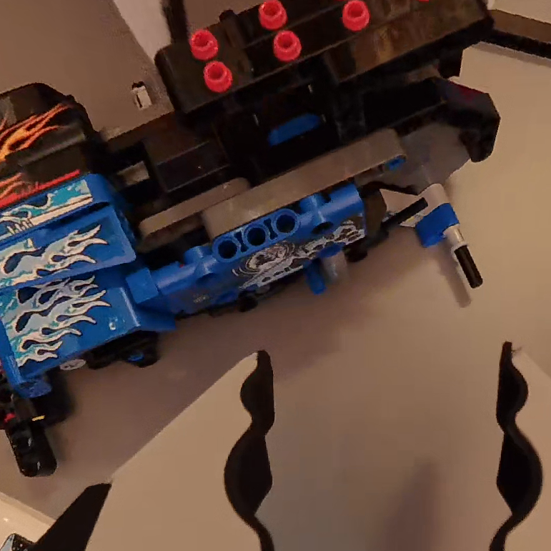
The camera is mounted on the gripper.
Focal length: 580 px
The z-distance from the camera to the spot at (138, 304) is 158 millimetres.
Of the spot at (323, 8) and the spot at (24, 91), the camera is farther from the spot at (24, 91).
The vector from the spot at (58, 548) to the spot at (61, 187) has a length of 101 millimetres.
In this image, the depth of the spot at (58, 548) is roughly 79 millimetres.
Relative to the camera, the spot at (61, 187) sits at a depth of 161 millimetres.
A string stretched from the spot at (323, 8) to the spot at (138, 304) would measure 81 millimetres.
